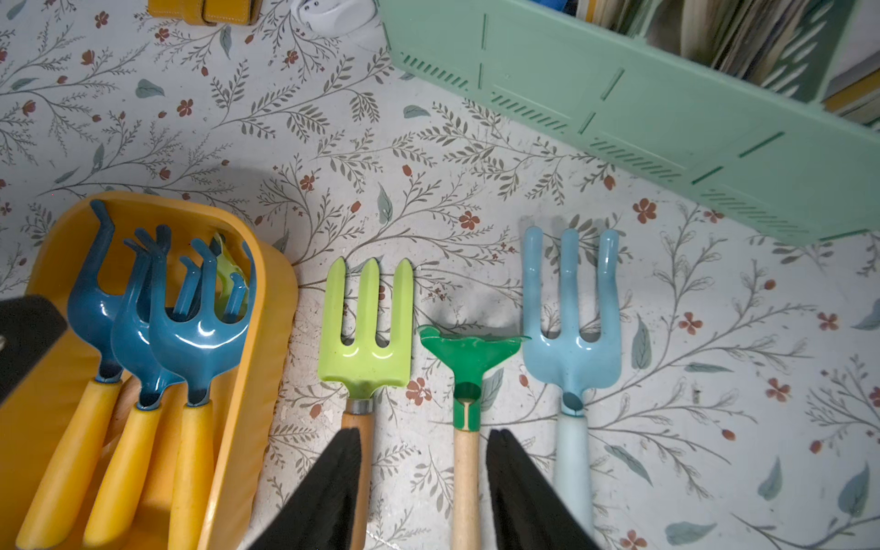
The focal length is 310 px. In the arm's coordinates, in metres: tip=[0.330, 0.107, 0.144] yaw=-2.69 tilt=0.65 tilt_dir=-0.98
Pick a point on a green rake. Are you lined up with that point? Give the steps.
Green rake: pixel (470, 352)
Spot straight below the gripper: (449, 378)
Offset right in the picture ≈ 0.015 m
Offset up in the picture ≈ 0.019 m
Picture right, in the arm's axes = (cos(yaw), sin(yaw)) = (cos(-2.69), sin(-2.69)) = (-0.900, -0.436)
Picture up, in the arm's axes = (-sin(yaw), cos(yaw)) = (0.436, -0.900)
Move = offset right × picture right + offset up × picture up = 0.015 × (-0.900, -0.436) + 0.019 × (0.436, -0.900) = (-0.005, -0.024) m
Goal = tip + move = (0.330, 0.107) + (-0.005, -0.024) = (0.325, 0.083) m
Distance to move = √((-0.005)² + (-0.024)²) = 0.025 m
Lined up (within 0.02 m)? 0.025 ≥ 0.02, so no
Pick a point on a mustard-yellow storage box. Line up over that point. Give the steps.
Mustard-yellow storage box: pixel (274, 305)
Spot straight below the gripper: (449, 378)
Offset right in the picture ≈ -0.113 m
Offset up in the picture ≈ 0.048 m
Picture right, in the arm's axes = (cos(yaw), sin(yaw)) = (cos(-2.69), sin(-2.69)) = (-0.900, -0.436)
Picture up, in the arm's axes = (-sin(yaw), cos(yaw)) = (0.436, -0.900)
Move = offset right × picture right + offset up × picture up = -0.113 × (-0.900, -0.436) + 0.048 × (0.436, -0.900) = (0.123, 0.006) m
Goal = tip + move = (0.330, 0.107) + (0.123, 0.006) = (0.453, 0.113) m
Distance to move = √(0.123² + 0.006²) = 0.123 m
Lined up before the move (within 0.02 m)? 0.123 ≥ 0.02, so no
